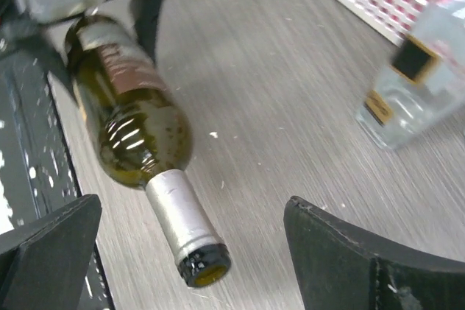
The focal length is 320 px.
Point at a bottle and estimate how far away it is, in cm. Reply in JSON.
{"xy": [135, 119], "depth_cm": 21.4}
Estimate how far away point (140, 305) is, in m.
0.370
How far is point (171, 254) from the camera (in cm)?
37.7
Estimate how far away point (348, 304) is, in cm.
8.7
